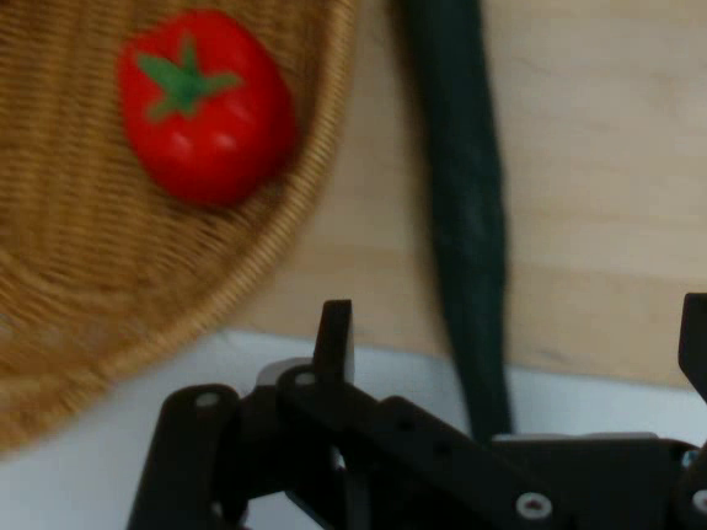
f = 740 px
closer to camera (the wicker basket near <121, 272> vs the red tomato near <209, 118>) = The red tomato
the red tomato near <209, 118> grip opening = 7 centimetres
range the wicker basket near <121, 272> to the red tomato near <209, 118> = 10 centimetres
